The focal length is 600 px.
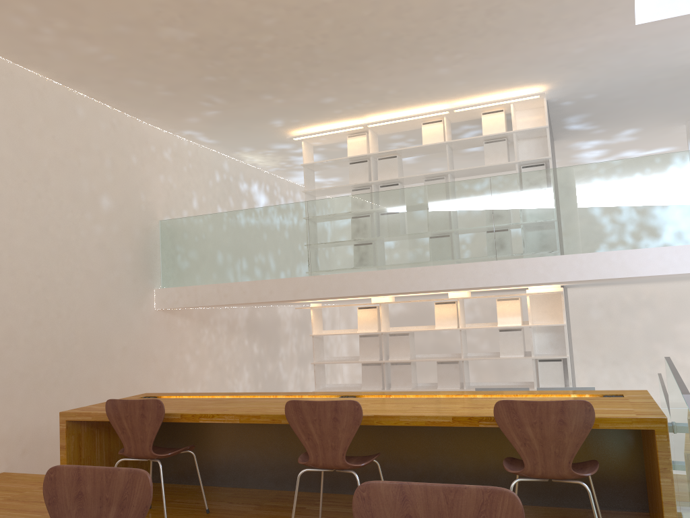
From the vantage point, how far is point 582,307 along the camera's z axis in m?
9.90

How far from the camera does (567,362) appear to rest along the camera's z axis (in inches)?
250

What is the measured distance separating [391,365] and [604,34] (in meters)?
3.95

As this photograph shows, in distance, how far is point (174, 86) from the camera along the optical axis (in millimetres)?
5782

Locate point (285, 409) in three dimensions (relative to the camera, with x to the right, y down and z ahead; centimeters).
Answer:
(-28, 71, 283)

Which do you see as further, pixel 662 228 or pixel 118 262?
pixel 118 262

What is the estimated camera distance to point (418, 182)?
7057 mm

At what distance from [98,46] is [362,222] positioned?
2.76 metres

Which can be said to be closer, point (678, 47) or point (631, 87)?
point (678, 47)

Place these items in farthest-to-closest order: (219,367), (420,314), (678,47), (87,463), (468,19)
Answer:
(420,314) > (219,367) > (678,47) > (468,19) > (87,463)

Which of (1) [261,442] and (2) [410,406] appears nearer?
(2) [410,406]

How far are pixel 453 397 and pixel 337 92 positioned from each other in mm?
3790

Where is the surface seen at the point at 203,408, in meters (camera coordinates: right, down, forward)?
(-0.79, 0.83, 3.33)

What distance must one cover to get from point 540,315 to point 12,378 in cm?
509

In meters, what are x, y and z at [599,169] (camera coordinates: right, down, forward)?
(2.15, -0.75, 5.05)

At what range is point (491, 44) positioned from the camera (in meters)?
5.17

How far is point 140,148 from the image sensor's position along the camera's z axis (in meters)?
6.52

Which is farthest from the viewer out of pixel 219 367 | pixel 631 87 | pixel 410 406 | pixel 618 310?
pixel 618 310

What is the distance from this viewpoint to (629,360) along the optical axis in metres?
9.60

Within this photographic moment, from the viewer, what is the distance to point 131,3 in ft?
14.4

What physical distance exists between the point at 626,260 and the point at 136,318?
4.71m

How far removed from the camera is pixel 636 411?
99.7 inches

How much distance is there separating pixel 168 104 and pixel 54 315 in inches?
94.3
